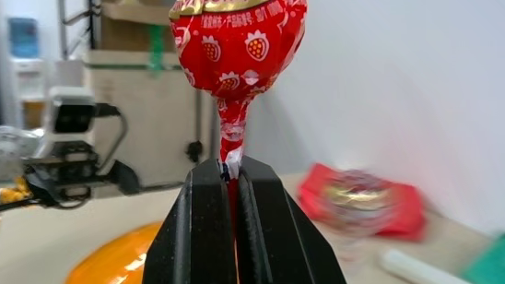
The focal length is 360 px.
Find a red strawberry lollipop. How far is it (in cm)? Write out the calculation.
Position in the image: (238, 23)
Edge pixels: (173, 34), (273, 81)
Apparent span = sqrt((273 - 173)^2 + (81 - 34)^2) = 110 px
Actual span: about 2.8 cm
Depth = focal length * actual span / apparent span = 360 * 2.8 / 110 = 9.2 cm
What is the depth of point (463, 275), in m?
0.473
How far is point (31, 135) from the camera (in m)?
0.394
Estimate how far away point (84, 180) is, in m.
0.385
